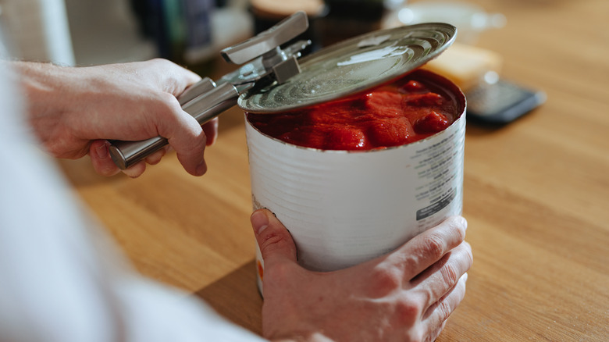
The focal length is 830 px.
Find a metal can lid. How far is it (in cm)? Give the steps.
Location: (353, 66)
Endpoints: (240, 107), (456, 29)
Span in pixels = √((456 − 240)² + (107 − 29)²) = 230 px
Physical span ≈ 15.5 cm
Distance = focal length × physical span / span in pixels = 830 × 15.5 / 230 = 55.9 cm
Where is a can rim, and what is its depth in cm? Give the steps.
Location: (418, 73)
Endpoints: (258, 133), (466, 98)
Span in pixels = √((466 − 258)² + (133 − 98)²) = 211 px
Physical span ≈ 14.7 cm
Distance = focal length × physical span / span in pixels = 830 × 14.7 / 211 = 57.8 cm
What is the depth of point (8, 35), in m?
0.808
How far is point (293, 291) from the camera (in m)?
0.533
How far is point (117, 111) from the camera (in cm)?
56.0
